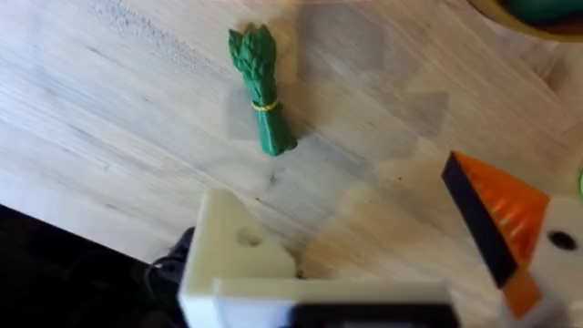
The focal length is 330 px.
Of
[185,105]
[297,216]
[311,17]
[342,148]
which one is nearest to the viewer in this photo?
[311,17]

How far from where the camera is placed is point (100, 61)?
0.24 m

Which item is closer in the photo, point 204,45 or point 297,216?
point 204,45

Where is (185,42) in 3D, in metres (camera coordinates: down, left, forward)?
(-0.091, 0.076, 0.242)

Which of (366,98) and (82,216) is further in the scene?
(82,216)

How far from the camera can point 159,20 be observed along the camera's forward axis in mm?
236

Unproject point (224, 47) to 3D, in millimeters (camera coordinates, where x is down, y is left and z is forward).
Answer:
(-88, 48, 245)

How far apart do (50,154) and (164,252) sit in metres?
0.13

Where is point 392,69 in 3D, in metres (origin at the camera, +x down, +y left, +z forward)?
(-0.076, -0.080, 0.257)

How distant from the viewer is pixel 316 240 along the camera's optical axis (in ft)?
1.06

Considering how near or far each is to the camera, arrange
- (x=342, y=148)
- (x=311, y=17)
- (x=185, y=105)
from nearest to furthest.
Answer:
(x=311, y=17)
(x=185, y=105)
(x=342, y=148)

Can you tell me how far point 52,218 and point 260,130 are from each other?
0.21m

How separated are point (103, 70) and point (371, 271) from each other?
302 millimetres

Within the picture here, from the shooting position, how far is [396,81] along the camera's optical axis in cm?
26.1

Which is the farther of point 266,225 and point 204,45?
point 266,225

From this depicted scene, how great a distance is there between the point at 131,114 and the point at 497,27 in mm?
288

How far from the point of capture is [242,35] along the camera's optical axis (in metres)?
0.23

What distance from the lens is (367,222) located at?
0.32 meters

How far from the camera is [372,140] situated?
282mm

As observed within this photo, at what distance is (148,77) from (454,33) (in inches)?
9.13

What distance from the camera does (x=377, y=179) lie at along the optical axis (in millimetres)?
298

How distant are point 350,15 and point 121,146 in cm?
20.7

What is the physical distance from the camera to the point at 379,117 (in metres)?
0.27
